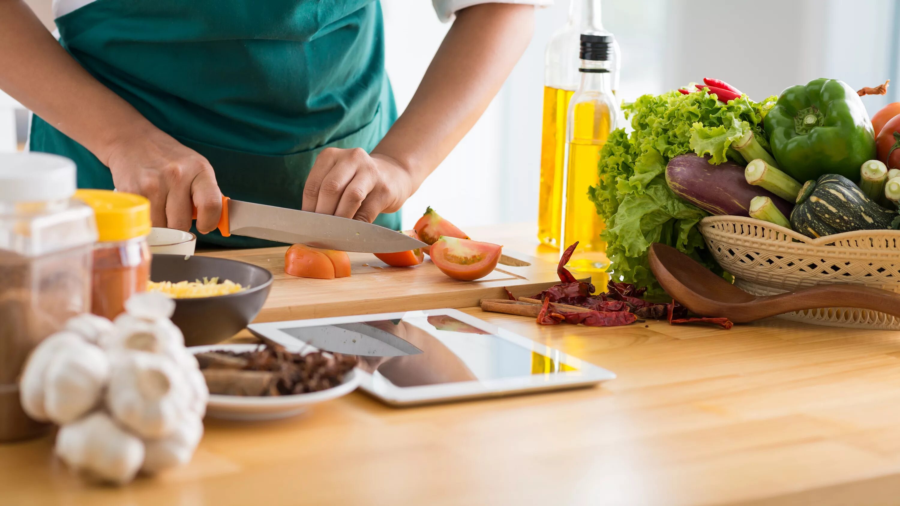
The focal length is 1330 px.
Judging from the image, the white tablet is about 11.0 inches long.
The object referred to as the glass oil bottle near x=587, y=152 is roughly 9.4 inches long.
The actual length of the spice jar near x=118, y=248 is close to 3.1 inches.
